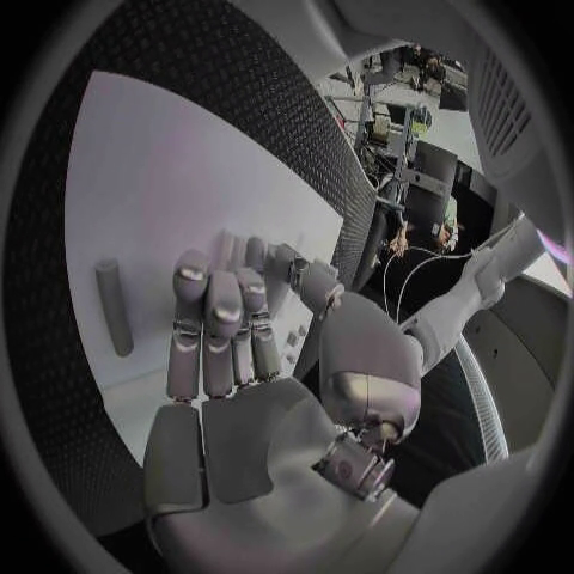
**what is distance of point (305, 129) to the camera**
Approx. 158mm

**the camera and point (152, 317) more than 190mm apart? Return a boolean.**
False

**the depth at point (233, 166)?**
Approx. 112mm

